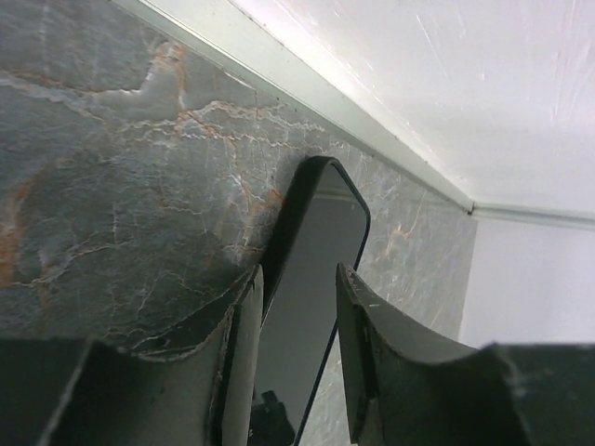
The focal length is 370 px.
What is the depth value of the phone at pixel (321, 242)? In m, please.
About 0.178 metres.
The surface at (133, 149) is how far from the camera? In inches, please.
About 4.1 inches.
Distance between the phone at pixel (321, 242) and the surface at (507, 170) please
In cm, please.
About 32.3 centimetres.
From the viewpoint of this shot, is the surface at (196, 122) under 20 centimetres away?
Yes.
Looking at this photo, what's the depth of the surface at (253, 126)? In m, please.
About 0.146 metres.
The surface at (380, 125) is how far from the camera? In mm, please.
About 268 millimetres.
